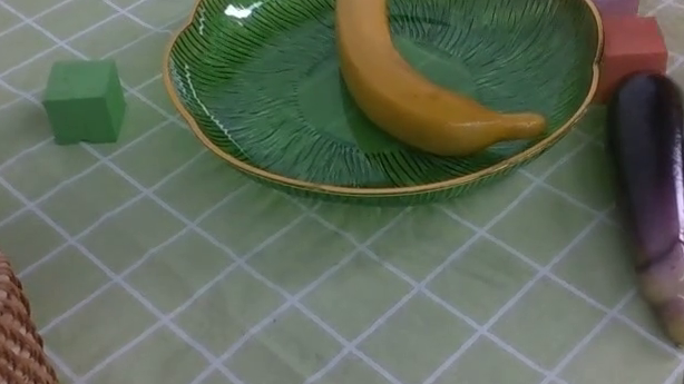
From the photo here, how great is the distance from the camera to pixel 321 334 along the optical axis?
0.446m

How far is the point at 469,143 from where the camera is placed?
0.501 meters

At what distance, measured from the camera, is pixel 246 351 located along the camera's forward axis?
1.446 ft

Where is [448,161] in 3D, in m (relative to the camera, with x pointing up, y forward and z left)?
(0.015, 0.514, -0.055)

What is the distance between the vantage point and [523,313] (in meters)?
0.447

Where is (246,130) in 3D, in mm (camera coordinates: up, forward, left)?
(33, 544, 51)

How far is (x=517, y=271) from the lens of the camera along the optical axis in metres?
0.466

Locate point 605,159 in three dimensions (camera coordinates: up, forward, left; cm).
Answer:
(1.7, 51.7, -13.6)

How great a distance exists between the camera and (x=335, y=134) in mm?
537

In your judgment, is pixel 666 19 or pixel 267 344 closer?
pixel 267 344

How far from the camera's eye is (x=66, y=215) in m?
0.508

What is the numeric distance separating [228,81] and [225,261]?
13.2cm

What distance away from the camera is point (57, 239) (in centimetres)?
49.5

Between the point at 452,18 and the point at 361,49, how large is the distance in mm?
83

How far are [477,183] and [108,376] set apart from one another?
193 mm

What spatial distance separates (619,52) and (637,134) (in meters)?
0.060

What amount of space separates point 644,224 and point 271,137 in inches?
7.86

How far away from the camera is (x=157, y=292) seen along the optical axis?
467 millimetres

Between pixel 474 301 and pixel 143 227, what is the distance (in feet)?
0.547

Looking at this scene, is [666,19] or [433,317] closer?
[433,317]
